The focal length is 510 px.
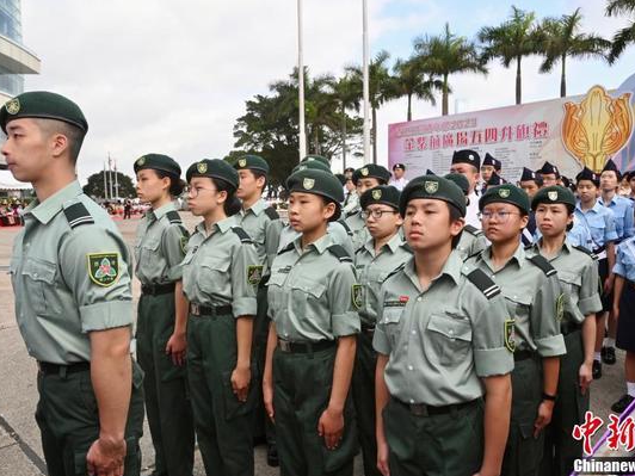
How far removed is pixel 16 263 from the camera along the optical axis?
77.2 inches

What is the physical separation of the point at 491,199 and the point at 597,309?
1.11 m

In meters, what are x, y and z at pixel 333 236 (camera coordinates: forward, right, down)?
(2.90, 0.09, -0.01)

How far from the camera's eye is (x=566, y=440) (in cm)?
293

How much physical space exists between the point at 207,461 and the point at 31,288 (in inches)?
65.3

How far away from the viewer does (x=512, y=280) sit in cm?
272

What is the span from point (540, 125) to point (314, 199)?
12.3 m

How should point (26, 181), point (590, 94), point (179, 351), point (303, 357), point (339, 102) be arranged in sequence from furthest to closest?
point (339, 102), point (590, 94), point (179, 351), point (303, 357), point (26, 181)

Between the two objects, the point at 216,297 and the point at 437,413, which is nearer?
the point at 437,413

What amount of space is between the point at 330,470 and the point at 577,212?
14.6 feet

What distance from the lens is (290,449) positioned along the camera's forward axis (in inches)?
102

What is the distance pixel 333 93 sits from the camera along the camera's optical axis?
36.9m

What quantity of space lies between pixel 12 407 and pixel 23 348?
182 cm

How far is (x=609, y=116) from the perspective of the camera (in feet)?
38.4

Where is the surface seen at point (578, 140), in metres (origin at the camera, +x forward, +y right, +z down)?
(12.39, 6.45, -2.42)

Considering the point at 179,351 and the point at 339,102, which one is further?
the point at 339,102

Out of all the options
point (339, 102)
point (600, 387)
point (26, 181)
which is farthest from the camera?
point (339, 102)

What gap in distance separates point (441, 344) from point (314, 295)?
2.55 feet

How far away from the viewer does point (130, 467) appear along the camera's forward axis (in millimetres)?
2028

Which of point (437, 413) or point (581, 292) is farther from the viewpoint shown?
point (581, 292)

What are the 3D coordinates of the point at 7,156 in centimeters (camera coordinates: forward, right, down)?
(189, -113, -30)

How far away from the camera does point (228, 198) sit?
10.9 ft

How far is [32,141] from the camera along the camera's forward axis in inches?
74.1
